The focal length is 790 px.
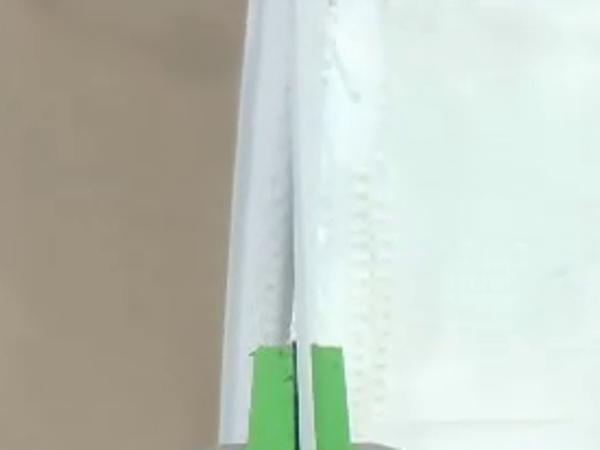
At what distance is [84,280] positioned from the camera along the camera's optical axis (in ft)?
1.260

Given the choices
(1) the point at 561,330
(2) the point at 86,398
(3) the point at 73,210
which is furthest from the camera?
(2) the point at 86,398

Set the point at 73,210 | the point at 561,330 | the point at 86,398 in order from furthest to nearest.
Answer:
the point at 86,398 → the point at 73,210 → the point at 561,330

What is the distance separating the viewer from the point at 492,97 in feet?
1.063

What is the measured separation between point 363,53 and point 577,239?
0.404 feet

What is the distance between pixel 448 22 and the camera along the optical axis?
316 millimetres

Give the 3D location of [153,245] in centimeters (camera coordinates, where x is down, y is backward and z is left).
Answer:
(1.0, -37.3, 6.9)

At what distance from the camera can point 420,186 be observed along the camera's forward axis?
33.8 cm

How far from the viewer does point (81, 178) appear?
37.0 centimetres

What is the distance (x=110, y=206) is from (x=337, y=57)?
13.1 centimetres

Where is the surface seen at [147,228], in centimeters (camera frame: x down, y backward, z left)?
(0.2, -37.1, 7.2)

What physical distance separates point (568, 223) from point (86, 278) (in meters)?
0.230

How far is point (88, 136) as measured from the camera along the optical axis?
364 mm

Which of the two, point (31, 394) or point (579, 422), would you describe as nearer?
point (579, 422)

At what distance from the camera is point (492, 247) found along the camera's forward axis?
0.341 m

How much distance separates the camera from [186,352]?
384mm

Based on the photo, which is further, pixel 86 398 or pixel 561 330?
pixel 86 398

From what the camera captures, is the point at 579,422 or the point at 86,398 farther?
the point at 86,398

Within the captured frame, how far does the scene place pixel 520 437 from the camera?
359mm

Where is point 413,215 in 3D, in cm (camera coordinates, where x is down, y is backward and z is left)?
(-0.4, -34.1, -4.9)

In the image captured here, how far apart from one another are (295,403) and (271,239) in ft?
0.606

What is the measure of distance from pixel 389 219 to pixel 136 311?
0.134 m

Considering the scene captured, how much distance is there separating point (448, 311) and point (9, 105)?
229 mm
